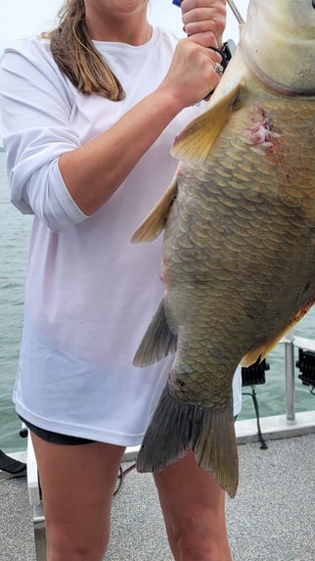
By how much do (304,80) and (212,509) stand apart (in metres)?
1.14

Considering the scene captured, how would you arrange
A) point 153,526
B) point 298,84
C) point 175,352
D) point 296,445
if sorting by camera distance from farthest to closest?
1. point 296,445
2. point 153,526
3. point 175,352
4. point 298,84

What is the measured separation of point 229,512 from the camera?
3465mm

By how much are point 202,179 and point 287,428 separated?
3097 millimetres

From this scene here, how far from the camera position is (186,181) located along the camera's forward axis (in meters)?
1.35

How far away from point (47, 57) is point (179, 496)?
3.83ft

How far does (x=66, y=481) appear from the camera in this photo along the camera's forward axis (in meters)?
1.69

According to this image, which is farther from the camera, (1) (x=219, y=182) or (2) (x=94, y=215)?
(2) (x=94, y=215)

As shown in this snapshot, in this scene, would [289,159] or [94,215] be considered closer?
[289,159]

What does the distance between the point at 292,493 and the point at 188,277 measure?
253 centimetres

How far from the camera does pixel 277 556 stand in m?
3.11

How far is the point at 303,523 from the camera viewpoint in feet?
10.9

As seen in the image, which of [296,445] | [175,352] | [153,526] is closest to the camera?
[175,352]

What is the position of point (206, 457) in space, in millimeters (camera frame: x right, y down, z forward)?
(115, 405, 1551)

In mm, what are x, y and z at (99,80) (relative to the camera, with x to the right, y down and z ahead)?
(-144, -492, 1595)

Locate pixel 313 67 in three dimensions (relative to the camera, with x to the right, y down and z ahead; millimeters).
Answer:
(312, -426, 1270)

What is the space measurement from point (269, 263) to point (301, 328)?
10.6 meters

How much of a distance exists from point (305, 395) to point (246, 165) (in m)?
7.44

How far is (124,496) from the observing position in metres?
3.64

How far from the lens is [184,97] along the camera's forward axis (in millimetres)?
1362

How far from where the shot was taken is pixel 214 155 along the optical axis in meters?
1.30

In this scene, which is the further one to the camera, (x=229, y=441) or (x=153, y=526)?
(x=153, y=526)

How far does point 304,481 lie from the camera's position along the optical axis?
368 centimetres
